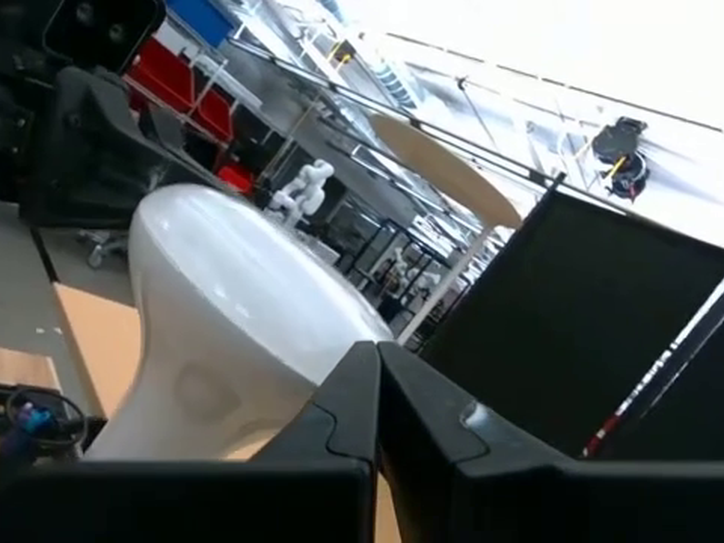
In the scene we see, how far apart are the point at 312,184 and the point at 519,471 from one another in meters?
3.383

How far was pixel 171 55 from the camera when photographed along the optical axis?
306.5 cm

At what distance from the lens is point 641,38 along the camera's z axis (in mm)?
3010

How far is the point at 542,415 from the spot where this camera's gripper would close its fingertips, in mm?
1145

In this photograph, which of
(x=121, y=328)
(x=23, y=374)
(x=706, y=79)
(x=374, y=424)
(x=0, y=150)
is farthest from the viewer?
(x=706, y=79)

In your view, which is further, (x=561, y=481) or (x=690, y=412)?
(x=690, y=412)

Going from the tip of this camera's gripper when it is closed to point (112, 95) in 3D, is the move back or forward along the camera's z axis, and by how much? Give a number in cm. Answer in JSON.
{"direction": "forward", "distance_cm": 7.6}

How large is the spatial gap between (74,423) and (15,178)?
449mm

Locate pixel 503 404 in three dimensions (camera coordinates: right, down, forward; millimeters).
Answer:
(336, 322, 1192)

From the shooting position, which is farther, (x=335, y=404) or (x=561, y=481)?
(x=335, y=404)

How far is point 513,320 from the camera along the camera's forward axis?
1275 millimetres

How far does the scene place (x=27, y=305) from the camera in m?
2.214

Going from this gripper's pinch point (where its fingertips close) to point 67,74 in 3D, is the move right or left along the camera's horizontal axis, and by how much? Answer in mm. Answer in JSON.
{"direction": "left", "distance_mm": 116}

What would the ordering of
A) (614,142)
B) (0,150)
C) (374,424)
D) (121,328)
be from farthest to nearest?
(614,142)
(121,328)
(0,150)
(374,424)

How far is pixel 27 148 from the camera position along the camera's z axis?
17.8cm

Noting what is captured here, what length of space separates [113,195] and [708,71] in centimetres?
363.7

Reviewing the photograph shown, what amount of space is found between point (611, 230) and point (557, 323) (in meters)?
0.275

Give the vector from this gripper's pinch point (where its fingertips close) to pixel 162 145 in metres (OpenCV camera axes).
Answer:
(-0.084, -0.070, 0.083)

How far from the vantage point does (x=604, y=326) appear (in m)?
1.150

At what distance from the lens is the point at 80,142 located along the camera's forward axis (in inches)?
7.10

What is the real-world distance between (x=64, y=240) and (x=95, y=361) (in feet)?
9.016

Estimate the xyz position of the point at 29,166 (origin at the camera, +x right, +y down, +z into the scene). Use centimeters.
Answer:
(-12.9, -4.1, 17.8)

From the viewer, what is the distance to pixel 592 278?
1220mm

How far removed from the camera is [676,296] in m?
1.098

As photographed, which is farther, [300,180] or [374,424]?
[300,180]

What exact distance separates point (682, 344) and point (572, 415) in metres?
0.264

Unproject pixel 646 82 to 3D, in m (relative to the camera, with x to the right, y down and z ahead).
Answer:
(1.840, -1.232, 3.282)
